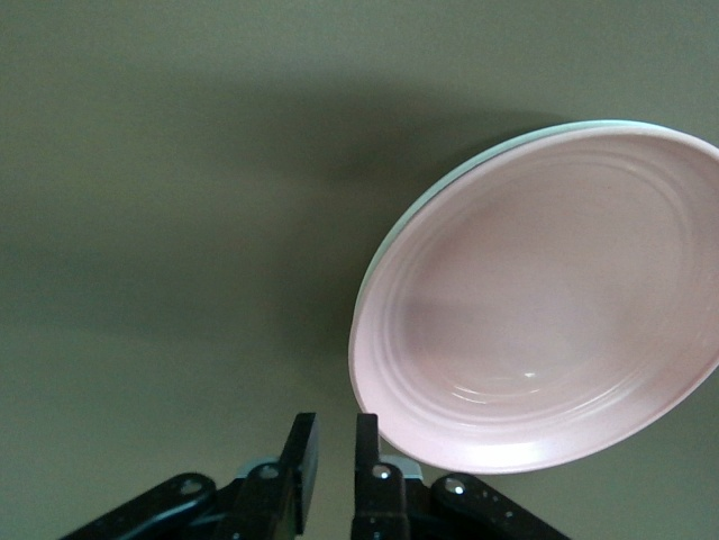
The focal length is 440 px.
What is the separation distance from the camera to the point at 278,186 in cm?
19.8

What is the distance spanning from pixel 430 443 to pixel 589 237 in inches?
5.41

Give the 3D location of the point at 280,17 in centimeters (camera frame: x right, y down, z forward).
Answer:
(-3.2, -9.9, 16.6)

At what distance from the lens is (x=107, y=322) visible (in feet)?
0.744

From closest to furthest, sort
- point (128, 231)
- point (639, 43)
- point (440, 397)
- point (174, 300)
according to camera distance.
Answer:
point (639, 43) → point (128, 231) → point (174, 300) → point (440, 397)

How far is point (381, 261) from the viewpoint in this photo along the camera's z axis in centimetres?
18.4

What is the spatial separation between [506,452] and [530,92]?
19.5 centimetres

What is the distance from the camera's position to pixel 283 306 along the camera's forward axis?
0.230 meters

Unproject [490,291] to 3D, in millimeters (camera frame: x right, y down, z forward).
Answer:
(64, 9, 218)

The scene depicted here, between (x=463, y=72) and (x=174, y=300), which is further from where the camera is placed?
(x=174, y=300)

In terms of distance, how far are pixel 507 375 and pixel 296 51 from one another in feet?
0.650

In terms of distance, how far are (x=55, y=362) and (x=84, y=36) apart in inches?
6.64

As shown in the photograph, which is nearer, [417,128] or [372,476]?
[372,476]

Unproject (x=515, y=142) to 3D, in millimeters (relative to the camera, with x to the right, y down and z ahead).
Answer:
(59, -51, 168)

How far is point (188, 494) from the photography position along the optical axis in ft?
0.350

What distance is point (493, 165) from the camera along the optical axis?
6.54 inches

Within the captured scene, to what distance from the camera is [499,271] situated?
213mm

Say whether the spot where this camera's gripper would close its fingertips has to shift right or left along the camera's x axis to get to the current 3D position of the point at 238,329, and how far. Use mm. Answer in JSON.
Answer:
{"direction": "left", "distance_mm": 57}

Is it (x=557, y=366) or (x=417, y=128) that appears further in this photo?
(x=557, y=366)

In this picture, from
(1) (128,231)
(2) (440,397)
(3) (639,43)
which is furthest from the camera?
(2) (440,397)

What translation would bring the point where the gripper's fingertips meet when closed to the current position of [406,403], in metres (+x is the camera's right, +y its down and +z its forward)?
(0.034, 0.008, 0.073)

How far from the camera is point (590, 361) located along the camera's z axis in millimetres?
251

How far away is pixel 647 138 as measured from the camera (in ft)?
0.583

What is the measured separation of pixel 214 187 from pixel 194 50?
55mm

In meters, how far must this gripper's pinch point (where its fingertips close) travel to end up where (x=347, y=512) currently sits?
0.185

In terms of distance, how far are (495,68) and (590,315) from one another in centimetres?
14.0

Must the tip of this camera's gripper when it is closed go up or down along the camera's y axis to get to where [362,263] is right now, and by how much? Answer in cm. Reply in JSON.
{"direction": "up", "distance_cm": 6.8}
